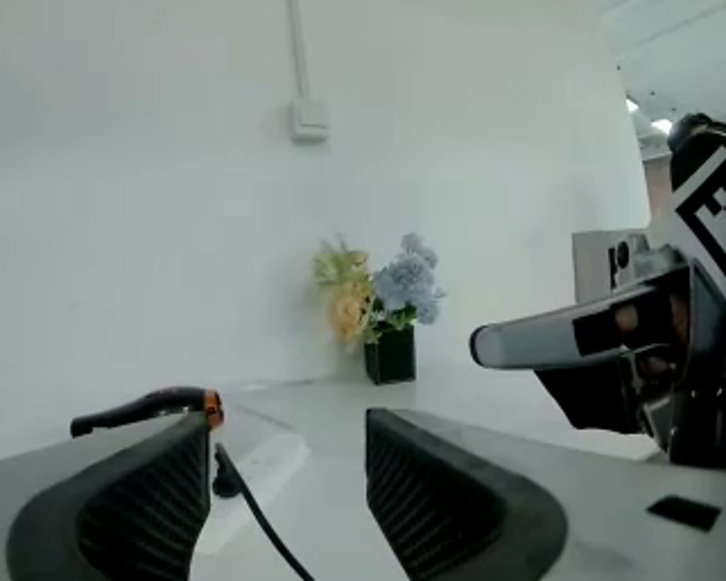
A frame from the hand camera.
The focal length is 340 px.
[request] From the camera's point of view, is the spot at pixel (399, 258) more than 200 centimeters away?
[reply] Nope
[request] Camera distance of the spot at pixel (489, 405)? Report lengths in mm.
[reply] 617 millimeters
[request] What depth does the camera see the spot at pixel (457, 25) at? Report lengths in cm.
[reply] 99.0 centimeters
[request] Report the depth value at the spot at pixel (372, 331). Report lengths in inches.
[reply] 26.8 inches
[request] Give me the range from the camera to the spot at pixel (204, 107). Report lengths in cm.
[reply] 63.4 centimeters
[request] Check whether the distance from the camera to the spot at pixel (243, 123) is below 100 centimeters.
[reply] Yep
